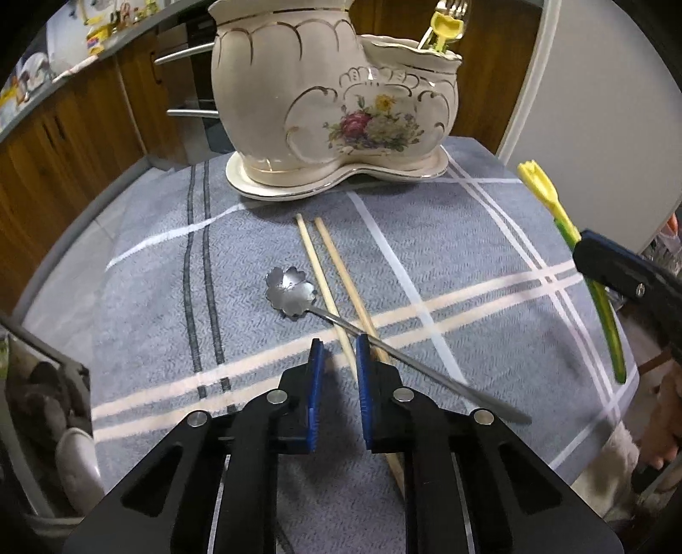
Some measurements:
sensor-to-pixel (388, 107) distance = 0.135 m.
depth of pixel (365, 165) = 0.183 m.
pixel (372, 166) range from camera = 0.183 m.
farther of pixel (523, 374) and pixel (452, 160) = Pixel (452, 160).
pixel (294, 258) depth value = 0.162 m.
